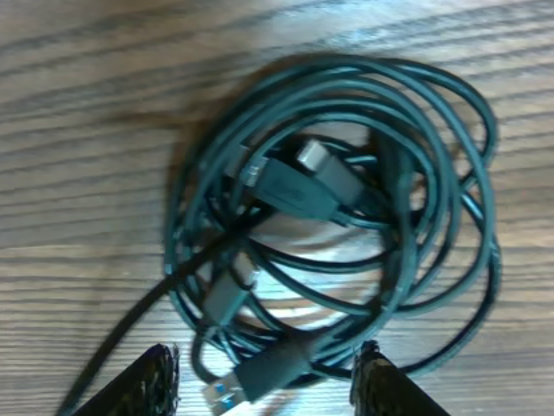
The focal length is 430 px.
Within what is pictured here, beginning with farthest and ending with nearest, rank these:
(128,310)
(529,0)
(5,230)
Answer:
(128,310)
(5,230)
(529,0)

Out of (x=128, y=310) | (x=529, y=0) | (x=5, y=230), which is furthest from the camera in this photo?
(x=128, y=310)

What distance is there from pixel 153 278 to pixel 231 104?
0.268 feet

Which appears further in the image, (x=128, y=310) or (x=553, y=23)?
(x=128, y=310)

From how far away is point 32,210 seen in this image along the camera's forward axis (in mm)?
165

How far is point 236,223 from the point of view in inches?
6.27

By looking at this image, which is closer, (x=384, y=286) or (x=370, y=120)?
(x=370, y=120)

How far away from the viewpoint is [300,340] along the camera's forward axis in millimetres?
154

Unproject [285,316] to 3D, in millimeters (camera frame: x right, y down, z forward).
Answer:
(4, 50, 198)

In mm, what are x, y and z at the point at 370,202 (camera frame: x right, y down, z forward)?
(34, -2, 157)

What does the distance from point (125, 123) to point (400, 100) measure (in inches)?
3.74

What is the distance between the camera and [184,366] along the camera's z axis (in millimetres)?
208

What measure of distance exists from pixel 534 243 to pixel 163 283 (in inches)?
6.26

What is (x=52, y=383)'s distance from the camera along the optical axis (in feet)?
0.68

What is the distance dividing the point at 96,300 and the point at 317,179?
4.48 inches

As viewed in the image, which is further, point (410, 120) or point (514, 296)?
point (514, 296)

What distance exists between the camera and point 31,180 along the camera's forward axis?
16.0cm

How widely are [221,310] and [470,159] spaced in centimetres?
10.8

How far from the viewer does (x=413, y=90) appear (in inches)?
5.86

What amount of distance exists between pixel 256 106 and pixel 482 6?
0.08 meters

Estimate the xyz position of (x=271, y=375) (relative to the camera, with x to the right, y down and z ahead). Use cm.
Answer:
(-0.2, 5.8, 14.9)

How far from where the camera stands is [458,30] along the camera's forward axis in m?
0.15

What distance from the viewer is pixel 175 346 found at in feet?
0.66
